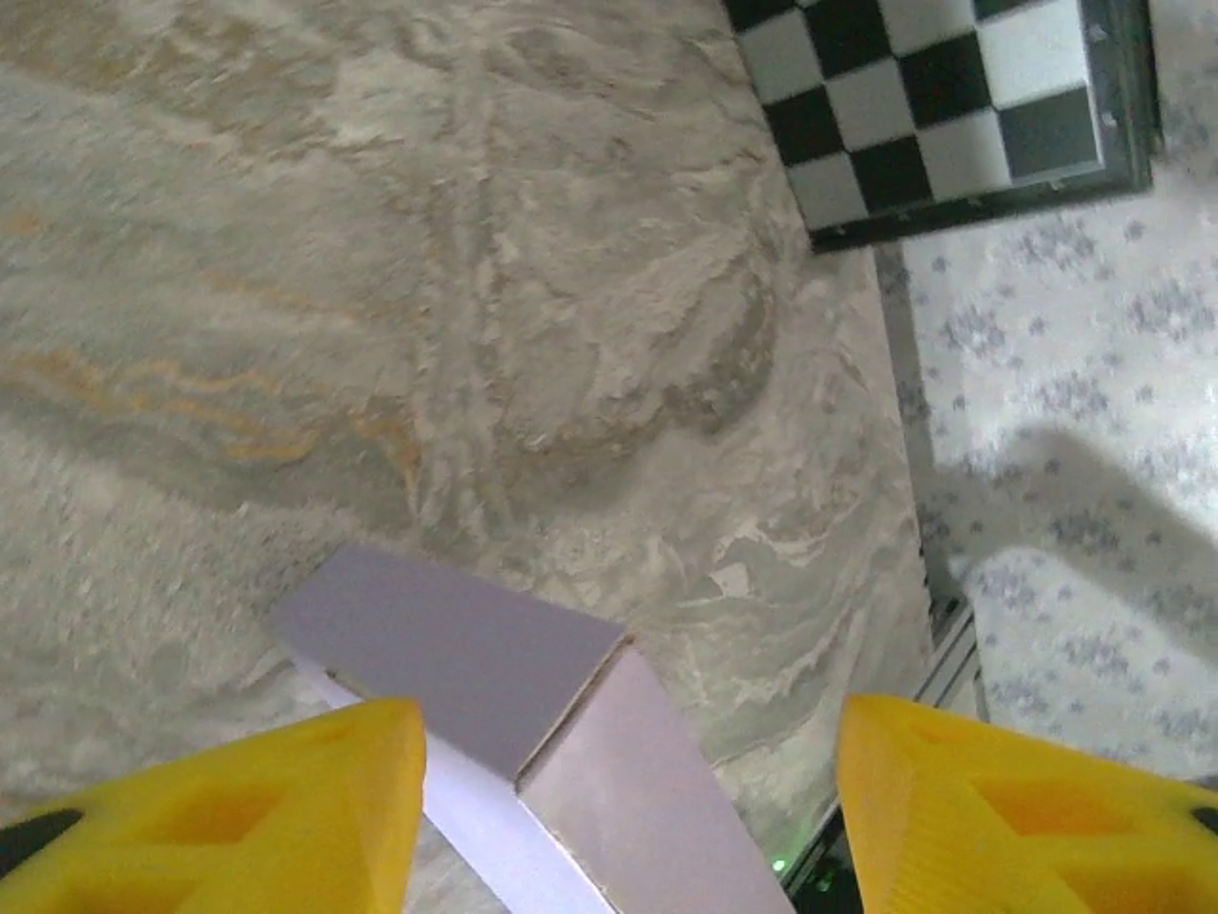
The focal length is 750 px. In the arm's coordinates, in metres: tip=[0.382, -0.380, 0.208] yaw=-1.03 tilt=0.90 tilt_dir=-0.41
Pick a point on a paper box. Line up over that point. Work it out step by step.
Paper box: at (573, 789)
Where the gripper would land: (188, 586)
Error right in the picture ≈ 0.032 m
Error up in the picture ≈ -0.028 m
Picture right, in the arm's axes = (cos(yaw), sin(yaw)) = (cos(-1.03), sin(-1.03)) = (0.515, -0.857)
Picture up, in the arm's axes = (-sin(yaw), cos(yaw)) = (0.857, 0.515)
Move = error right × picture right + error up × picture up = 0.032 × (0.515, -0.857) + (-0.028) × (0.857, 0.515) = (-0.008, -0.042) m
Goal = tip + move = (0.382, -0.380) + (-0.008, -0.042) = (0.374, -0.422) m
Distance to move = √((-0.008)² + (-0.042)²) = 0.043 m
Lined up before moving (within 0.02 m)? 0.043 ≥ 0.02, so no
